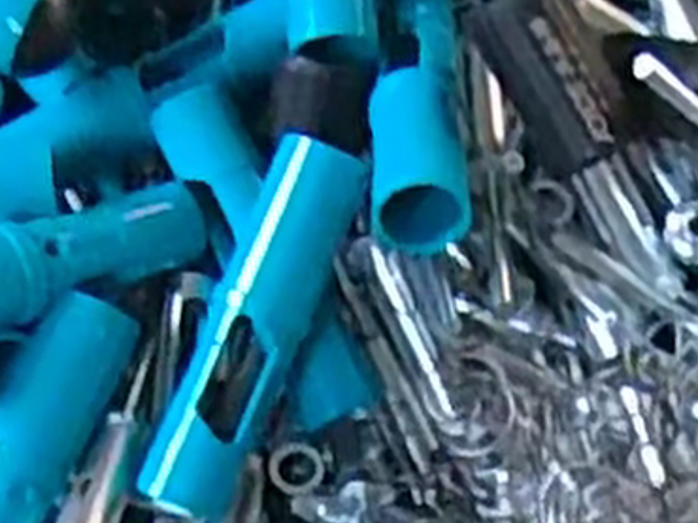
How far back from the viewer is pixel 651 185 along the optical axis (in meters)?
0.512

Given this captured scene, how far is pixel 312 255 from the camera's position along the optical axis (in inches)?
18.04

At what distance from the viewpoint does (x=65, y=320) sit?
0.456 m

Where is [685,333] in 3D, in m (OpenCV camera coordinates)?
(0.111, 0.024, 0.480)

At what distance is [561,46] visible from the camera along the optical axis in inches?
17.96

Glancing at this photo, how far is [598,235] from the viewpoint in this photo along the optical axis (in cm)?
49.2

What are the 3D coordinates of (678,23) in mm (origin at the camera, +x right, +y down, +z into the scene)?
(117, -85, 517)

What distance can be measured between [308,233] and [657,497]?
0.139 m

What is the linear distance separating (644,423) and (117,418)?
169 millimetres

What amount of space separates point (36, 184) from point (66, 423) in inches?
3.01

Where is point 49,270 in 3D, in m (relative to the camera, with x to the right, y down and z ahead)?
(-0.092, 0.003, 0.459)

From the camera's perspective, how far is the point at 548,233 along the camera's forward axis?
19.23 inches

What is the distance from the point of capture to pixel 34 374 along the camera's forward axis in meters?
0.453

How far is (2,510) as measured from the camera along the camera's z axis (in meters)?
0.444

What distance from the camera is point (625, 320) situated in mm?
482

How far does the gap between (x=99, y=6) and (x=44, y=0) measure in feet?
0.305
